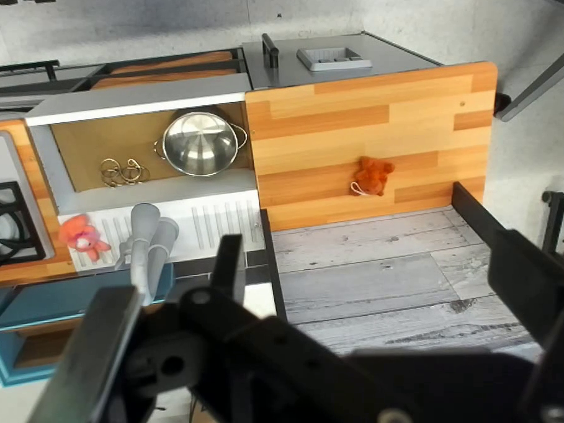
Which side edge of the image, right or left, would the pink-orange plush reach first if pushed sideways along the shortest route out?

Left.

Working leftmost-first in the camera view, which should be grasped before the other, the orange stuffed animal or the pink-orange plush?

The pink-orange plush.

In the sentence 'the silver pot at (200, 144) is ___ than the orange stuffed animal', which word makes the sentence false, bigger or smaller?

Smaller.

